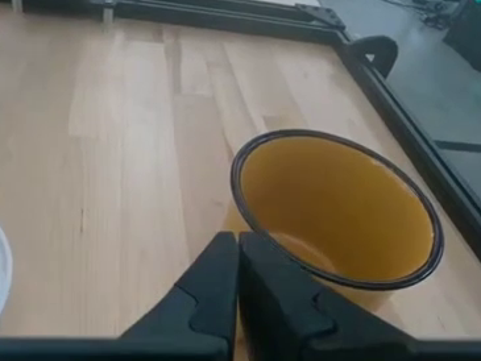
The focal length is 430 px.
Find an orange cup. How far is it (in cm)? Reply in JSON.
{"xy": [334, 212], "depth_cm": 27.7}
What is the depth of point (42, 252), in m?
0.275
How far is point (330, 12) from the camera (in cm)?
63.5
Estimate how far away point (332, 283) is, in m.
0.180
